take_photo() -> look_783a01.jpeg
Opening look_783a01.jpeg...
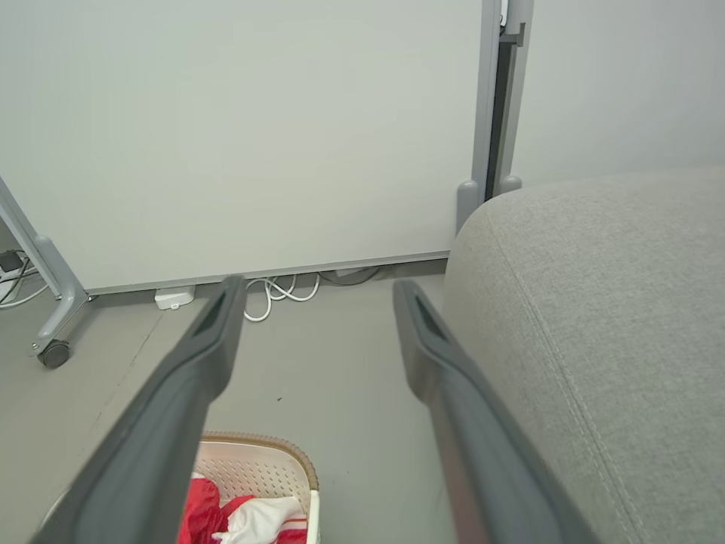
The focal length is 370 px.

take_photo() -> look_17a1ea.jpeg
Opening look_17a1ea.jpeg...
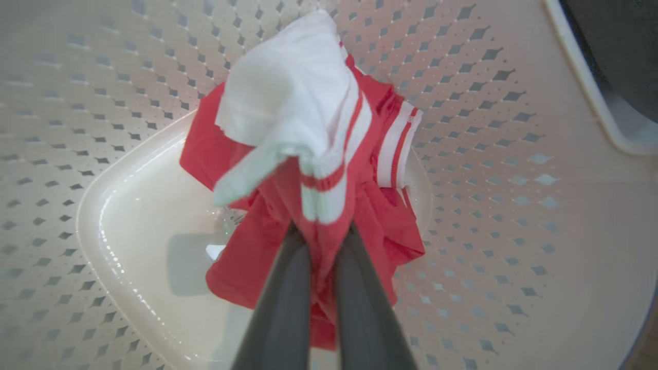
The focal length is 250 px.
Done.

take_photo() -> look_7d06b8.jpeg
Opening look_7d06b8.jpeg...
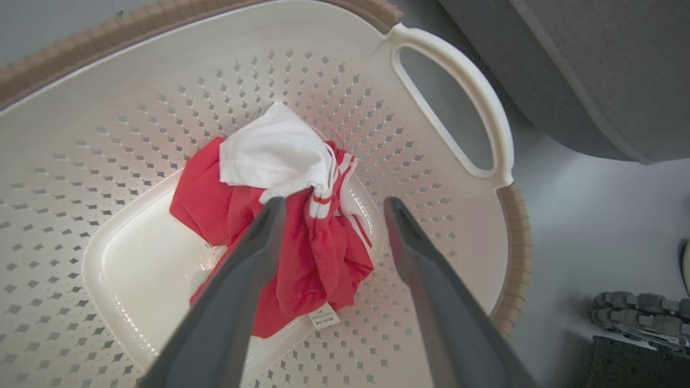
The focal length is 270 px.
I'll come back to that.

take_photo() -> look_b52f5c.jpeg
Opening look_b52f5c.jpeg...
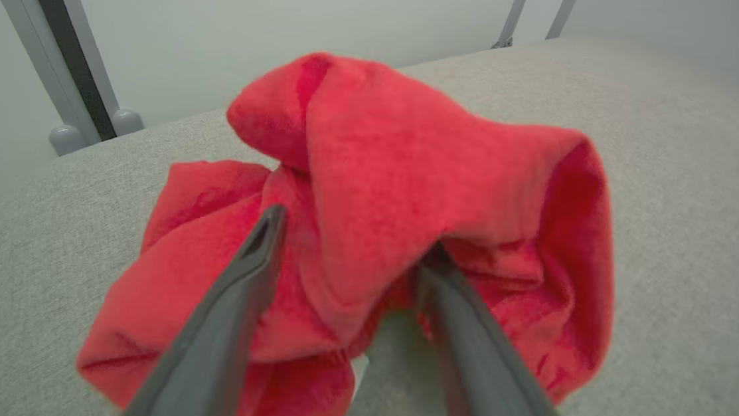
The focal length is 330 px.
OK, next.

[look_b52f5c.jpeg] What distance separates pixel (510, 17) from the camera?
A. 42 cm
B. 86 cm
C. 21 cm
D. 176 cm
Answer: B.
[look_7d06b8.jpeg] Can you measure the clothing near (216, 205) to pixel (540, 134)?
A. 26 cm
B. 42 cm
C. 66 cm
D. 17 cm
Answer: B.
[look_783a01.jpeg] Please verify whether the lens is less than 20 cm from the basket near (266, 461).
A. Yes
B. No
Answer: B.
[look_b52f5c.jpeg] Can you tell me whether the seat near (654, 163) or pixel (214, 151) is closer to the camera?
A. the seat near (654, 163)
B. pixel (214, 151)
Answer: B.
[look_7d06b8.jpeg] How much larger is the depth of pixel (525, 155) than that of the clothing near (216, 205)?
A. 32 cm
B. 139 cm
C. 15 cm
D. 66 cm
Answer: C.
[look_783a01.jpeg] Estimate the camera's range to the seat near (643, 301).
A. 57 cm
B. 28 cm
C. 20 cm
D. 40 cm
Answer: B.
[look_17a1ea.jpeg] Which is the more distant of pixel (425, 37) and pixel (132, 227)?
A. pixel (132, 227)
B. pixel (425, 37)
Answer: A.
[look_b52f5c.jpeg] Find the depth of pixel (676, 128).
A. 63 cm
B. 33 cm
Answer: B.
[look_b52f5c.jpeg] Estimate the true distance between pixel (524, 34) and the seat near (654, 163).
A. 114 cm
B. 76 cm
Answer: B.
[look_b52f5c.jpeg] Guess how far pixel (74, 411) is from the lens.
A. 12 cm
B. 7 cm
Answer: A.
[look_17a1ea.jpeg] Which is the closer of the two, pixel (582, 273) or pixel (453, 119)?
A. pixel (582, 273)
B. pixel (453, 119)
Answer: A.
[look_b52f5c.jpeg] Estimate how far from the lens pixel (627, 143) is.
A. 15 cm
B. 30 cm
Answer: B.
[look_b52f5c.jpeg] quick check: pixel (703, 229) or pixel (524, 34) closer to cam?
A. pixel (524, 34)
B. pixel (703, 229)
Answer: B.
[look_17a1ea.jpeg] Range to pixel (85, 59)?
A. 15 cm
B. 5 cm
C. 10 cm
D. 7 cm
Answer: C.
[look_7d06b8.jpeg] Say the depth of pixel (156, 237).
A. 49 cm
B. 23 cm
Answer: B.
